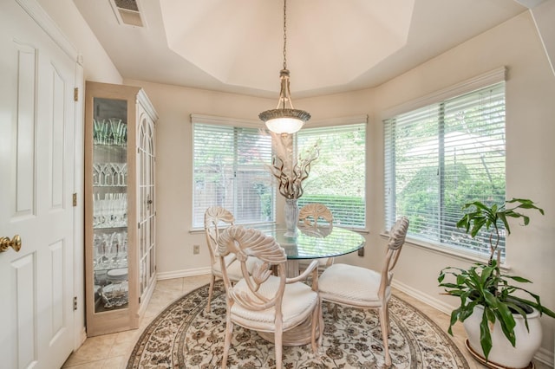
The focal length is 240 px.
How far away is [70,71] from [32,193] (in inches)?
37.1

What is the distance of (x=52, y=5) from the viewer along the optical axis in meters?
1.57

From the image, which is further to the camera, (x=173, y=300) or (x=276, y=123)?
(x=173, y=300)

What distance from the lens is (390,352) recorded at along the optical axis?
1804 millimetres

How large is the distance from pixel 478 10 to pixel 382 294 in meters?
2.33

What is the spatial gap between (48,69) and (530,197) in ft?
11.3

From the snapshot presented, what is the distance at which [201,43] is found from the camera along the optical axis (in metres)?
2.63

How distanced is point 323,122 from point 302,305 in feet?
8.83

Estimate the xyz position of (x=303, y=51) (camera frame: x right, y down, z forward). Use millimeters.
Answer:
(317, -1651, 3012)

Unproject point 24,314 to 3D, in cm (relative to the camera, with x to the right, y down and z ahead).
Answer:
(-135, 69, 129)

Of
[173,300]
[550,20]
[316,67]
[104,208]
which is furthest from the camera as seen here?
[316,67]

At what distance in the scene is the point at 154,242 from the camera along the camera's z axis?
3057 millimetres

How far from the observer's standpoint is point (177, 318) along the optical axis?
2262 mm

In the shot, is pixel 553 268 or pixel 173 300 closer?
pixel 553 268

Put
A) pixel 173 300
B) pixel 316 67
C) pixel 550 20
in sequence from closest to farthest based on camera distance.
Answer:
1. pixel 550 20
2. pixel 173 300
3. pixel 316 67

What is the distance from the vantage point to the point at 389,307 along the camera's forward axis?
2.50m

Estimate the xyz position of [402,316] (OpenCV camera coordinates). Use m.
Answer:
(1.19, 1.26, 2.31)

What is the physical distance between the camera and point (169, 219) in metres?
3.26

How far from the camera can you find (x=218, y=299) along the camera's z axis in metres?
2.63

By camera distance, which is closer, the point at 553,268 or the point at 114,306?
the point at 553,268

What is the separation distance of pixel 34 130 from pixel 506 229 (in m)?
3.26

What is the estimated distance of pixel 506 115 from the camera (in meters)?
2.00

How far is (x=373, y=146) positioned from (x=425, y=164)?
31.2 inches
